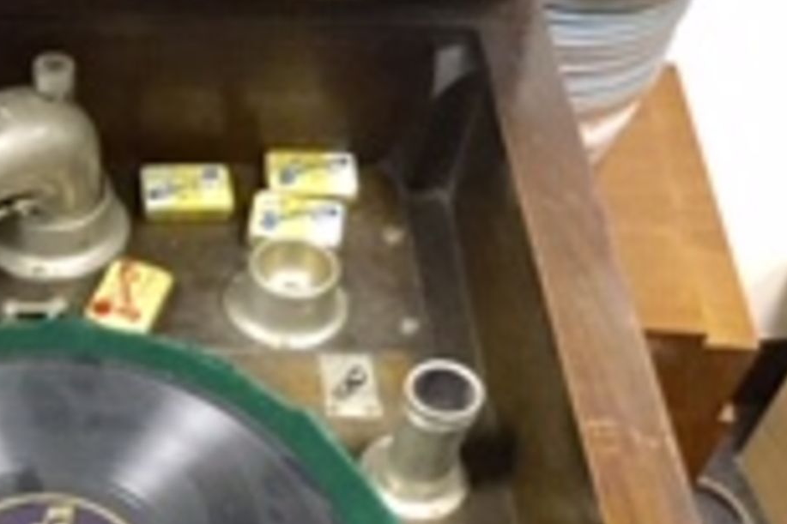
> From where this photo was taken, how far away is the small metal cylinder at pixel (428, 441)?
1.08 m
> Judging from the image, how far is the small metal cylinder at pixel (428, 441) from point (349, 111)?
0.20 m
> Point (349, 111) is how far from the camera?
1.20 m
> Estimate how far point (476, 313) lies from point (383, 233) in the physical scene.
0.07 m
